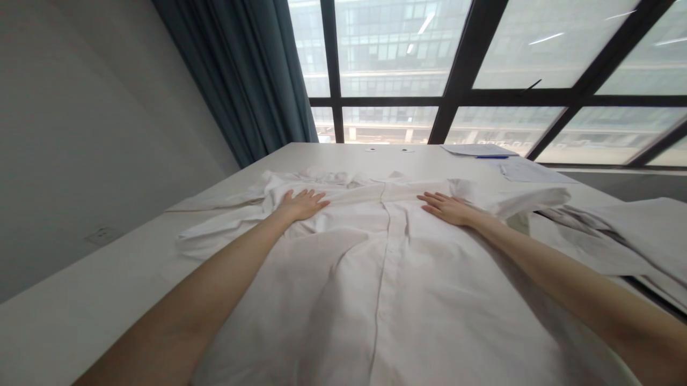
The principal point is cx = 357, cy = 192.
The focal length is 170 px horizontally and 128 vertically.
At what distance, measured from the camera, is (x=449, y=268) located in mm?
273

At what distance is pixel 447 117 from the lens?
1.20 meters

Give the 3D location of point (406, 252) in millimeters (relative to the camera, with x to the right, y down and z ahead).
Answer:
(87, 141, 297)

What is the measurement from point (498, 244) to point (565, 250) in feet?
0.44

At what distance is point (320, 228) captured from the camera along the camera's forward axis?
33.3 centimetres

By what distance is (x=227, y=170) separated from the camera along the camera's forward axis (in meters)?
1.37

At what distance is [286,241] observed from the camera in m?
0.30

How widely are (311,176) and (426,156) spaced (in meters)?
0.54

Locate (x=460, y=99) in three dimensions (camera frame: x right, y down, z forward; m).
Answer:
(0.693, -0.840, 1.128)

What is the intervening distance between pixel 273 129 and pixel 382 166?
3.389 feet

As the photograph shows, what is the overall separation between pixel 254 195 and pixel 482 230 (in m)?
0.56

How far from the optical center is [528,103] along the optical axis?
46.98 inches

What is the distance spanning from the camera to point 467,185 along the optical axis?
472mm

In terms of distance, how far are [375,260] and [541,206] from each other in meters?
0.38

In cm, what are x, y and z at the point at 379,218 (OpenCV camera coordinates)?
(5.0, 7.5, 37.2)

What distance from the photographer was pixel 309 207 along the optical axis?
386 millimetres

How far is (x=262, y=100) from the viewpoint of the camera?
3.536 ft
